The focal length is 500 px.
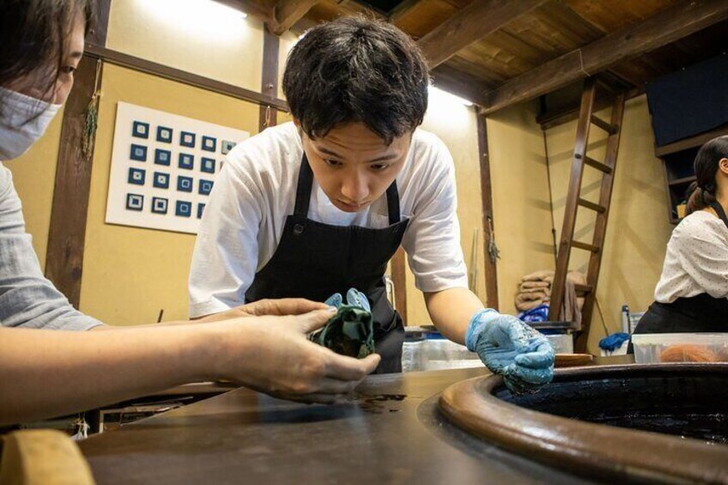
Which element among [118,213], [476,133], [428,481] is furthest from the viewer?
[476,133]

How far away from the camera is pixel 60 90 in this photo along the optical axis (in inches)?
45.3

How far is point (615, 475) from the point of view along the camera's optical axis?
44 centimetres

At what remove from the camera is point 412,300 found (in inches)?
189

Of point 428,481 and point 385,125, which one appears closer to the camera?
point 428,481

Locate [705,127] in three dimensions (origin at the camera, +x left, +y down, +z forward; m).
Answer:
(-3.20, -1.08, 4.66)

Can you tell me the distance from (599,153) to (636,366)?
5242 mm

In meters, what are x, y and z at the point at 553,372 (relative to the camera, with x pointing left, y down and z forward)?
(-0.43, 0.30, 1.12)

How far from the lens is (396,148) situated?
131 centimetres

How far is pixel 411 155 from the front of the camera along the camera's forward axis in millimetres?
1684

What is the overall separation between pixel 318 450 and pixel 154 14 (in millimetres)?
4072

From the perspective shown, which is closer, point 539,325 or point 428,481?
point 428,481

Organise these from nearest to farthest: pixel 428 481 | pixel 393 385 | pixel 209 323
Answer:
1. pixel 428 481
2. pixel 209 323
3. pixel 393 385

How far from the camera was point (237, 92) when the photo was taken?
4055 mm

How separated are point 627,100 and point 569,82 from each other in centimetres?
93

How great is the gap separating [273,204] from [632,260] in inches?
197

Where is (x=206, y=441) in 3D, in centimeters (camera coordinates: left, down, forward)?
(20, 25, 63)

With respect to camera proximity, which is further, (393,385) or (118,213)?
(118,213)

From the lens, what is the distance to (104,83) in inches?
138

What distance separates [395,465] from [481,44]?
4.96 metres

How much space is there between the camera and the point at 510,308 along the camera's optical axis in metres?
5.50

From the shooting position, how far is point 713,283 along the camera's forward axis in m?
2.65

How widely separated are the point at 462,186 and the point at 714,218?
9.27 feet
